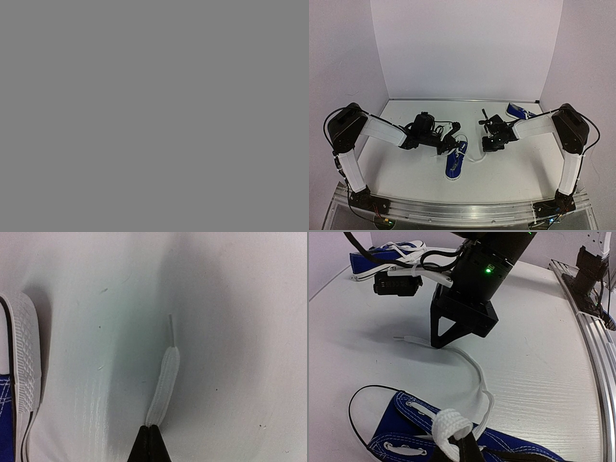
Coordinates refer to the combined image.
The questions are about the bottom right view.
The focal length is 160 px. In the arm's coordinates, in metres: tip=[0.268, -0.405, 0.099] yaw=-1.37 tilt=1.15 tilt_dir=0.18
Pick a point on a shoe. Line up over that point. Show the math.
Shoe: pixel (401, 421)
Where the gripper would land: (455, 442)
Gap right in the picture ≈ -0.053 m
Gap up in the picture ≈ 0.012 m
Picture right, in the arm's axes = (cos(yaw), sin(yaw)) = (cos(-1.37), sin(-1.37)) = (0.199, -0.980)
Picture up, in the arm's axes = (-sin(yaw), cos(yaw)) = (0.980, 0.199)
Move = gap right · picture right + gap up · picture up = -0.053 · (0.199, -0.980) + 0.012 · (0.980, 0.199) = (0.001, 0.054) m
Target = tip + move = (0.268, -0.405) + (0.001, 0.054) = (0.269, -0.351) m
Distance to move = √(0.001² + 0.054²) = 0.054 m
Already lined up (within 0.02 m)? 0.054 ≥ 0.02, so no
